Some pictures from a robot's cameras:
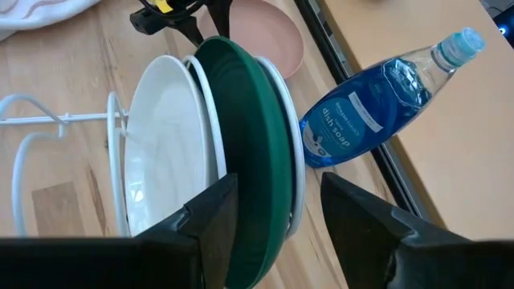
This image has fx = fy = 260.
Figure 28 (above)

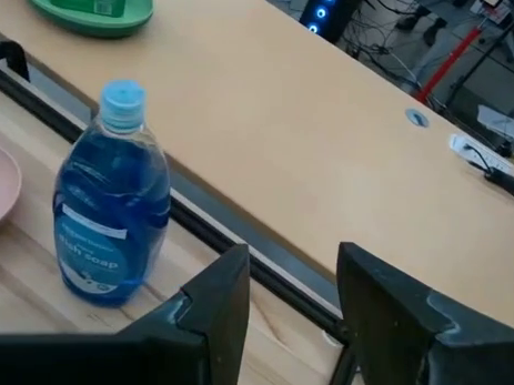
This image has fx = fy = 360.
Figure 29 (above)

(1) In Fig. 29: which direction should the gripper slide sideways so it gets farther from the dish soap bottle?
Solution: right
